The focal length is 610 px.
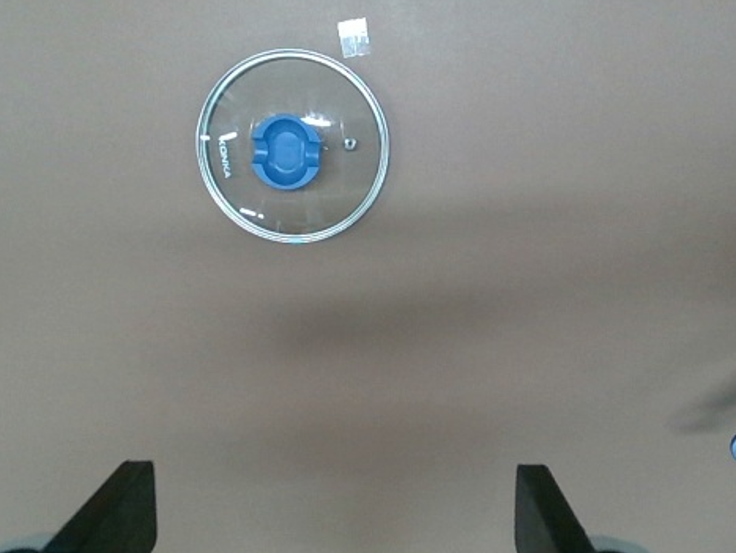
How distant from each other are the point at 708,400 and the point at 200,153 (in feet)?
1.783

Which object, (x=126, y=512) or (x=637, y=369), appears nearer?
(x=126, y=512)

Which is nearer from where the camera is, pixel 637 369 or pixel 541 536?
pixel 541 536

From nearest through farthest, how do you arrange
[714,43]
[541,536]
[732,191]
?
[541,536]
[714,43]
[732,191]

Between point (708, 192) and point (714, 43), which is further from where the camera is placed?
point (708, 192)

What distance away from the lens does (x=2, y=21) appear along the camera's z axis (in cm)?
51.4

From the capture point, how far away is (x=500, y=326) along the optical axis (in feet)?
1.922

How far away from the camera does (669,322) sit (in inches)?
22.92

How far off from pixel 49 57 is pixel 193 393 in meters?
0.334

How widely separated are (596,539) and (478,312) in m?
0.285

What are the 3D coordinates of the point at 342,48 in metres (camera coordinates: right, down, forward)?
(-0.022, -0.197, 0.516)

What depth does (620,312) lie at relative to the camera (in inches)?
22.84

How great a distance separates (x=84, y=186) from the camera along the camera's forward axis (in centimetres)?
55.4

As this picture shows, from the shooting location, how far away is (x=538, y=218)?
556 mm

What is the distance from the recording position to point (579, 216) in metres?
0.555

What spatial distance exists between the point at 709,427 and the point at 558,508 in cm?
58.2

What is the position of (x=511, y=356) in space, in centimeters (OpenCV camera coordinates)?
(13.9, 7.7, 59.4)

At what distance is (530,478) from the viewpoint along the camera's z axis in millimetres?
142

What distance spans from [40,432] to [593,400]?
1.820 feet

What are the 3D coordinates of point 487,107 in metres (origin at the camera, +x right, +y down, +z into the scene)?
(0.105, -0.149, 0.529)

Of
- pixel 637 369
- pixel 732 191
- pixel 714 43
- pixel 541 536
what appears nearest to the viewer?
pixel 541 536

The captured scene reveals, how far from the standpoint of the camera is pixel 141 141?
0.541 metres

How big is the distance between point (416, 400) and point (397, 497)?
0.110m
